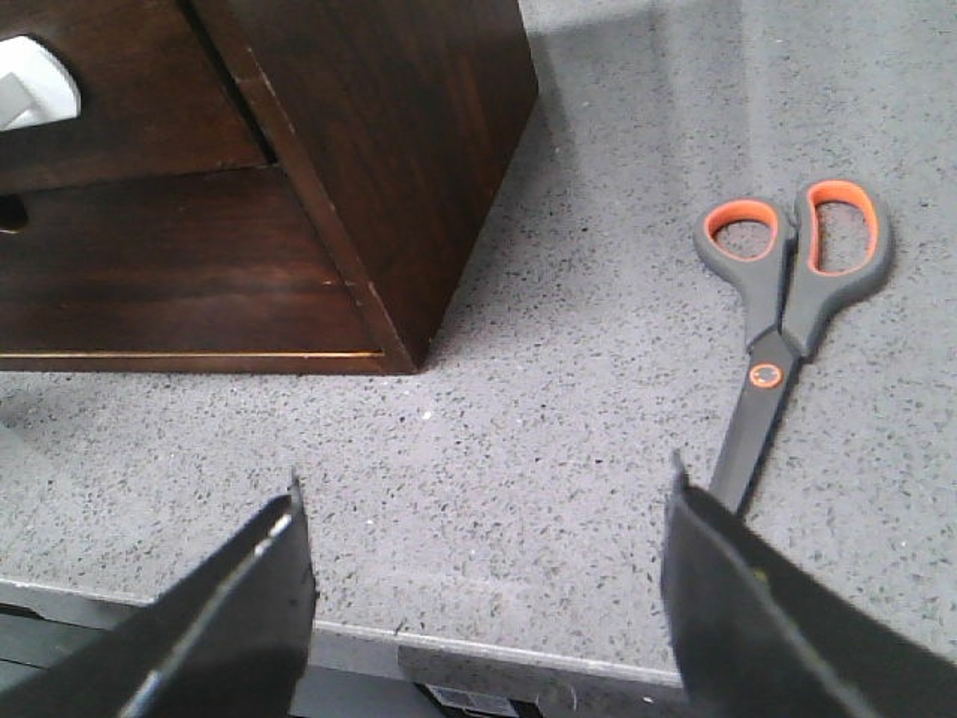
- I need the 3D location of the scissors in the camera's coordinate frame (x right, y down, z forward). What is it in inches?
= (4.7, -0.7, 11.3)
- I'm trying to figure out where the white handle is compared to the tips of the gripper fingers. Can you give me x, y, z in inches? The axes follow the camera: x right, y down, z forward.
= (-6.0, -4.6, 5.2)
